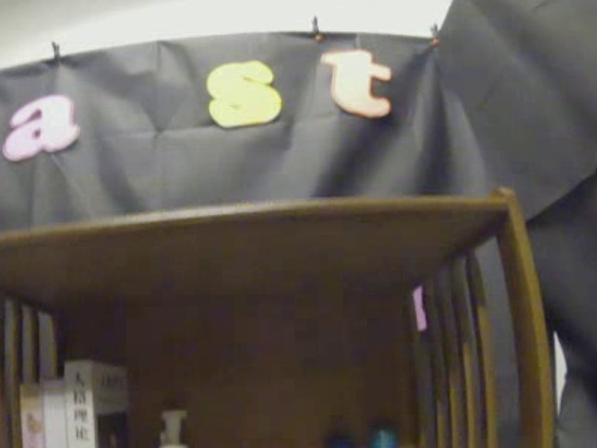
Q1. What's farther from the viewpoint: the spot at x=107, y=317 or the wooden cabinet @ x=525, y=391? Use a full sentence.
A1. In terms of distance to the camera, between the spot at x=107, y=317 and the wooden cabinet @ x=525, y=391 the larger belongs to the spot at x=107, y=317.

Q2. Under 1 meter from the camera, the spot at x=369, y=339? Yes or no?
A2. yes

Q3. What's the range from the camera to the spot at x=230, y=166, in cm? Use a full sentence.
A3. The spot at x=230, y=166 lies at roughly 111.9 centimeters from the camera.

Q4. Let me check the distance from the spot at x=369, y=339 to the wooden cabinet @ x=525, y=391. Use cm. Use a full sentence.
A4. A straight line from the spot at x=369, y=339 to the wooden cabinet @ x=525, y=391 would be 34.6 centimeters long.

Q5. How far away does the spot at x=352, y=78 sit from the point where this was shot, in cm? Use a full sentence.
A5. From the viewpoint of this photo, the spot at x=352, y=78 is 128.2 centimeters away.

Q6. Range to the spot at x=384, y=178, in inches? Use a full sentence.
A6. The distance from the camera to the spot at x=384, y=178 is 45.6 inches.

